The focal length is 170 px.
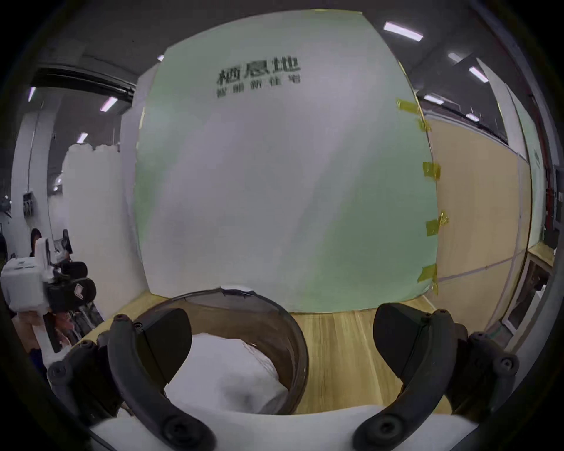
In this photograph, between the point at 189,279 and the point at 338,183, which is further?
the point at 189,279

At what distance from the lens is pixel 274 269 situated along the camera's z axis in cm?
47.9

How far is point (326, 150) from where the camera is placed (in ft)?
1.385

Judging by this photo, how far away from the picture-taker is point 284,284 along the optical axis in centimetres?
48.1

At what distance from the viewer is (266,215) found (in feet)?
1.517

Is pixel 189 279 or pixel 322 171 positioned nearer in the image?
pixel 322 171

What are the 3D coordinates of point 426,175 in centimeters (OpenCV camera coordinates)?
(45.5, -15.9, 38.3)

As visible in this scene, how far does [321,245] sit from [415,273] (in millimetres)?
349

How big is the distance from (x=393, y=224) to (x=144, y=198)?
0.889 metres

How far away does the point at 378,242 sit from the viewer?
42.9 cm

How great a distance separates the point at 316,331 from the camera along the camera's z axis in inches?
15.85

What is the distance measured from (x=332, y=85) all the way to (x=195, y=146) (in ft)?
1.611

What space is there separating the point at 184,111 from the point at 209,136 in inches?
7.68

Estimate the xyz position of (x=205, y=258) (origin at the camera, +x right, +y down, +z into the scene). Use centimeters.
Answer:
(-25.0, 10.6, 50.6)

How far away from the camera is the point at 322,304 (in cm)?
47.4

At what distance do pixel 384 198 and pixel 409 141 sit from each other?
21.9 centimetres

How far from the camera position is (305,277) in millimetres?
469

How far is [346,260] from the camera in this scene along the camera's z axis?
0.448 meters

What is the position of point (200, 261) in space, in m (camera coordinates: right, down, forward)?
(-0.274, 0.120, 0.510)

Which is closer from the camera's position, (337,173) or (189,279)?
(337,173)

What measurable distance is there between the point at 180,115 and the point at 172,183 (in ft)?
0.891
